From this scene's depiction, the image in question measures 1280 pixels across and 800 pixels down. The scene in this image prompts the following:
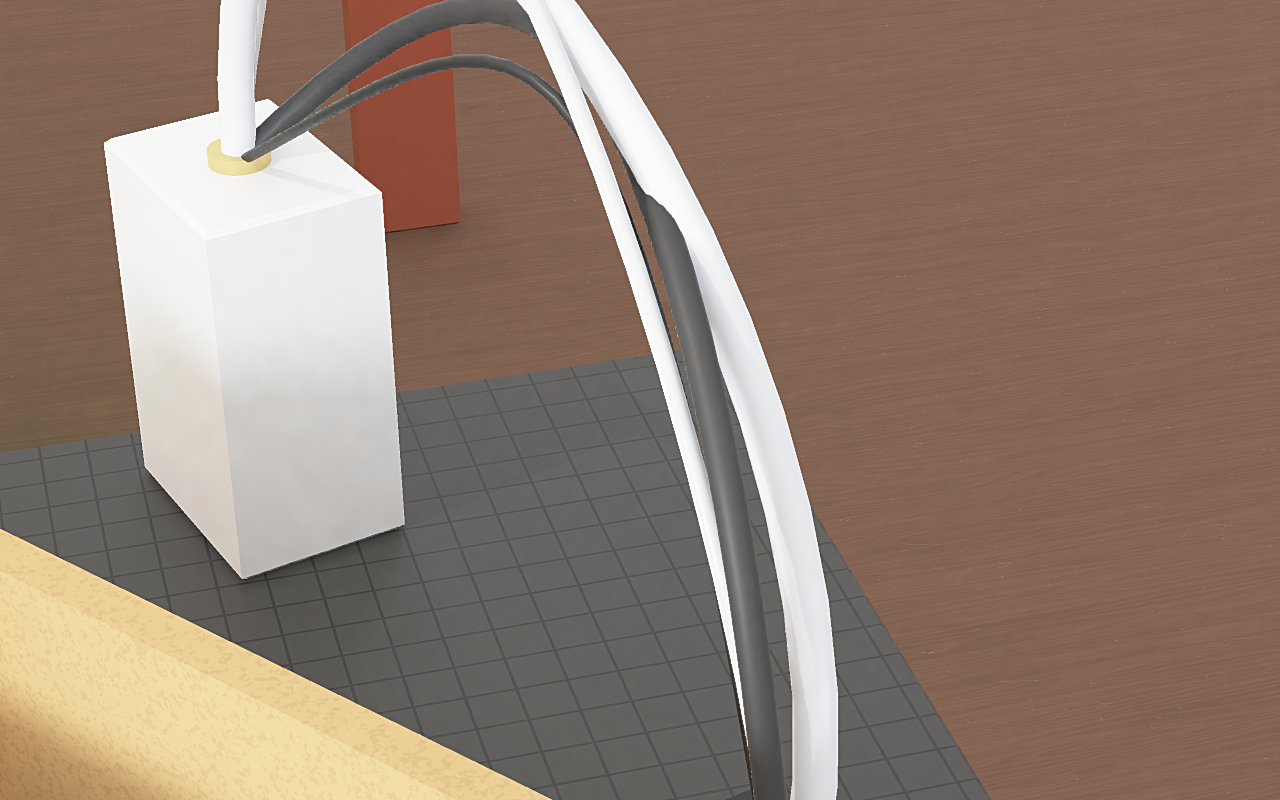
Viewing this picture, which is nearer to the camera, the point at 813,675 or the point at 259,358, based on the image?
the point at 813,675

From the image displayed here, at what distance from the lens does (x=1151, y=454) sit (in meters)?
2.492

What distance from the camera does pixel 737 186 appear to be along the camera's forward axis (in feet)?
9.767

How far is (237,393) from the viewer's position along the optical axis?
2.845 ft

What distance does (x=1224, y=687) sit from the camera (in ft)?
7.180

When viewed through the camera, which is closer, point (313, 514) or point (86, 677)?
point (86, 677)

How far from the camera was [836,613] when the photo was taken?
34.75 inches

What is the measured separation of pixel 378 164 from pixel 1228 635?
3.489 feet

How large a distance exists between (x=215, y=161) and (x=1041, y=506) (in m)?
1.636

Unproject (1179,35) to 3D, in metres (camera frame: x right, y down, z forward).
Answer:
(0.659, -0.445, 3.316)

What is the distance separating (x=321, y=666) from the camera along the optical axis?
862 millimetres

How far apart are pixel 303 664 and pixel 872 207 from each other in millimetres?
2117

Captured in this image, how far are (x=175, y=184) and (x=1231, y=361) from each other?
191.3 centimetres

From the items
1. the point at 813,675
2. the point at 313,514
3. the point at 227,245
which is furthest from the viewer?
the point at 313,514

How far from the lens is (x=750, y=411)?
0.664m

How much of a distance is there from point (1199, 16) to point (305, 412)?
2651 millimetres

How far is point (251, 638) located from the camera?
875 millimetres

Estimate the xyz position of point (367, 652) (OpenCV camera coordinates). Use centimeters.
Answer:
(-8.7, 8.1, 86.8)

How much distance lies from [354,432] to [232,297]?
7.3 cm

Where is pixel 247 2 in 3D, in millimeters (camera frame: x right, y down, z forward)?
(-120, -122, 830)

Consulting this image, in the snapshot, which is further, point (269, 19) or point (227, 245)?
point (269, 19)

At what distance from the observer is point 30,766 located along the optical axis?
731mm

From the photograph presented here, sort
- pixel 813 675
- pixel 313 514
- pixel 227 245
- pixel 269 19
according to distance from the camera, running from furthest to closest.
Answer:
pixel 269 19
pixel 313 514
pixel 227 245
pixel 813 675
